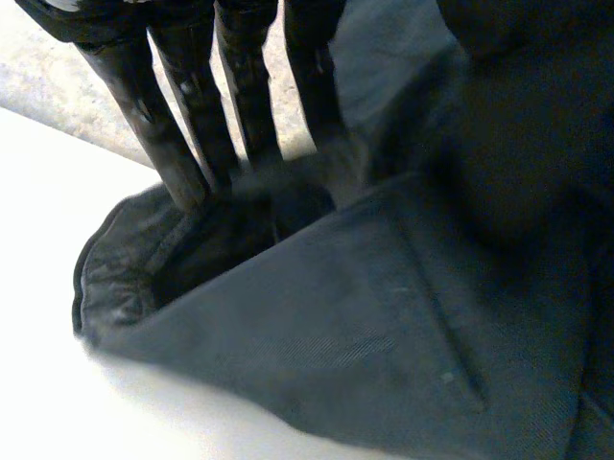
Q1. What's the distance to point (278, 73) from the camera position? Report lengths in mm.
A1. In this image, the depth of point (278, 73) is roughly 461 mm.

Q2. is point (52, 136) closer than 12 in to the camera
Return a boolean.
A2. false

